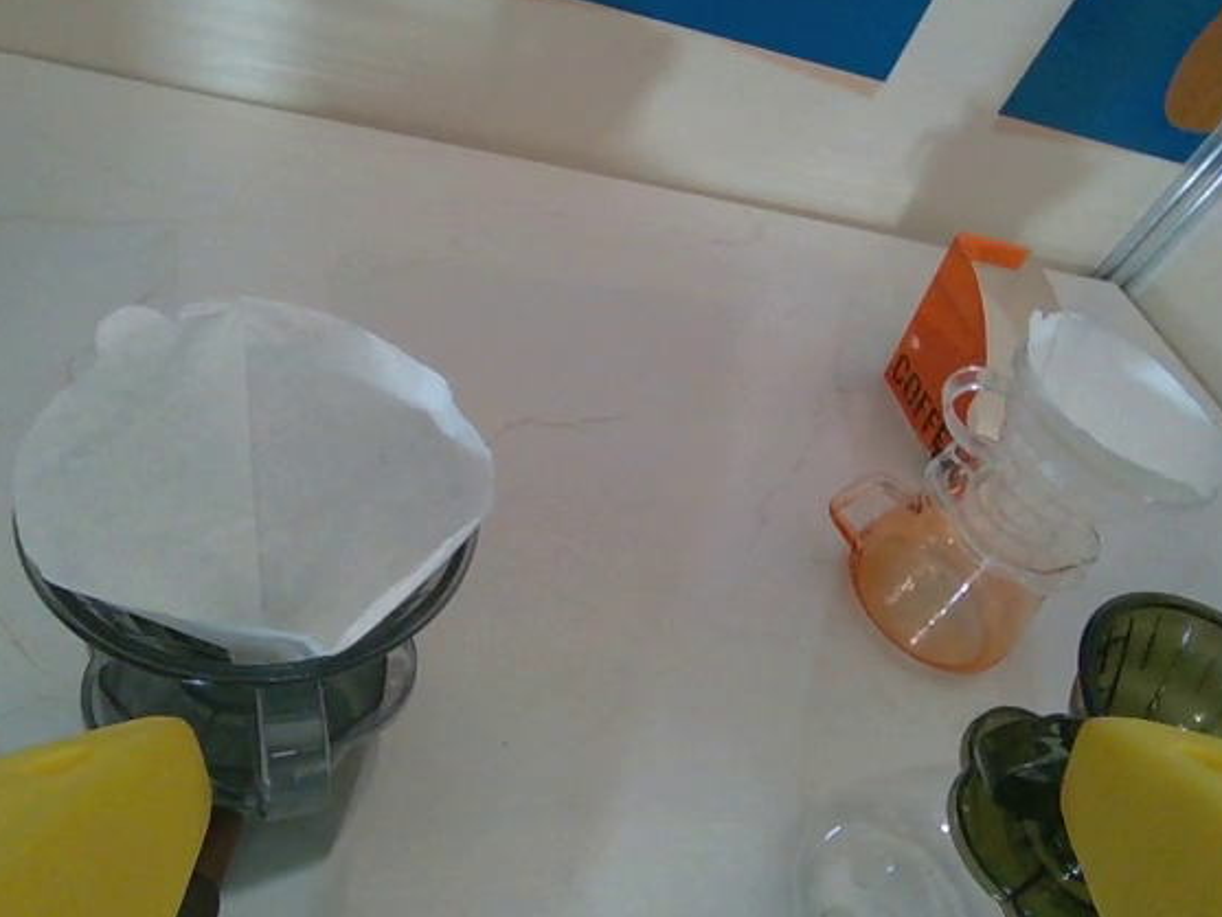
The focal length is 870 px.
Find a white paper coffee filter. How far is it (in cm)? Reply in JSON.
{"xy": [253, 477], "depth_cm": 22.9}
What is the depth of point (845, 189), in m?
0.800
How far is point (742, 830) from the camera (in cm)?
37.7
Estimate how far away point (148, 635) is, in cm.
18.9
